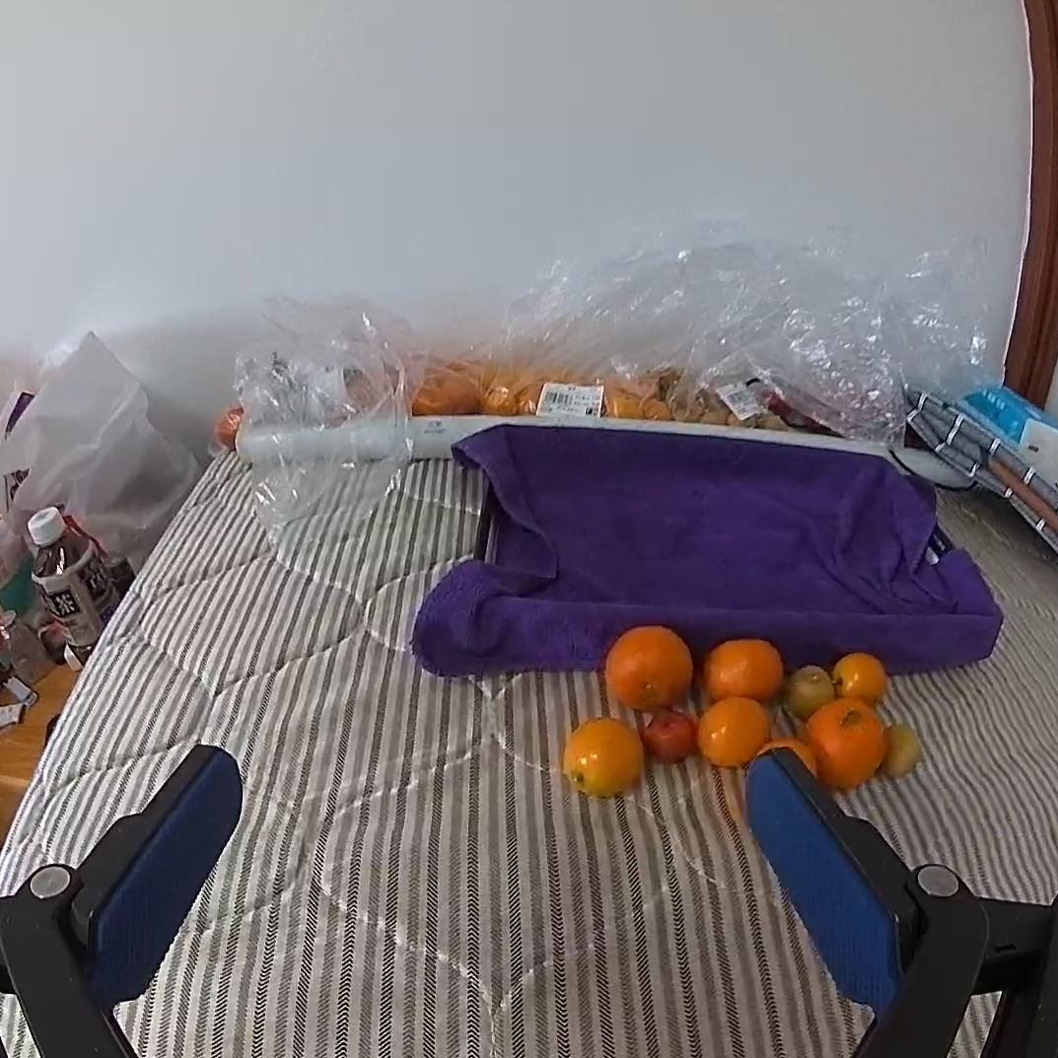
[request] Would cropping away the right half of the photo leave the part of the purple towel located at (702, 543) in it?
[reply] No.
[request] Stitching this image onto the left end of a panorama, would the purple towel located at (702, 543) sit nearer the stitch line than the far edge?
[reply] Yes.
